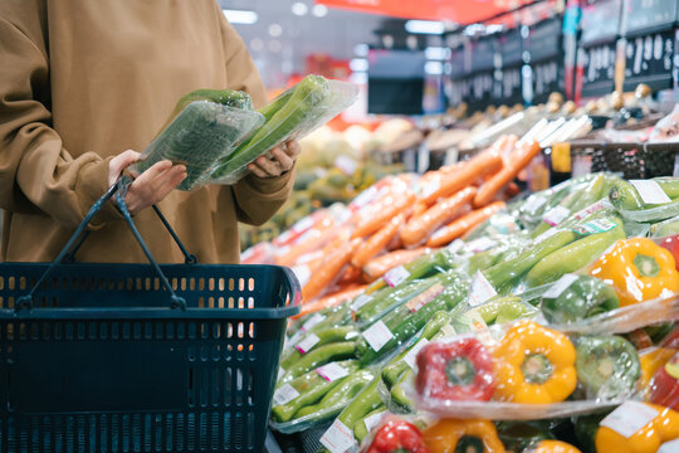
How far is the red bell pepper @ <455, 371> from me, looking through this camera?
115.6 cm
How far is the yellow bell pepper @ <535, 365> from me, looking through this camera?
116.3 cm
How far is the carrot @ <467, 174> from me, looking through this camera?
234.0 cm
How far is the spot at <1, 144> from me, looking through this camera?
141.7 cm
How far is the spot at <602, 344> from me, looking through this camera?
118.2 cm
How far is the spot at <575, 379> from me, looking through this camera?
116.4 cm
